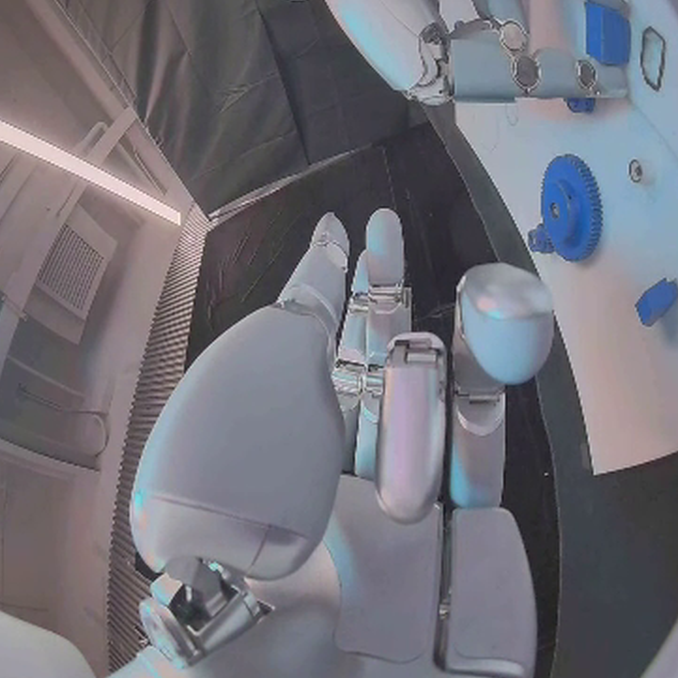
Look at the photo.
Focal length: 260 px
**Question:** Point (517, 169) or point (308, 91), which one's closer?
**Answer:** Point (517, 169)

**Question:** If I drew a straight line from point (166, 292) to point (126, 387), how long would it be?
**Answer:** Roughly 0.564 m

**Question:** Could you estimate how far point (384, 196) is from the camera?
**Answer:** Roughly 0.948 m

**Question:** Point (308, 91) to point (216, 162), how far?
**Answer:** Roughly 0.567 m

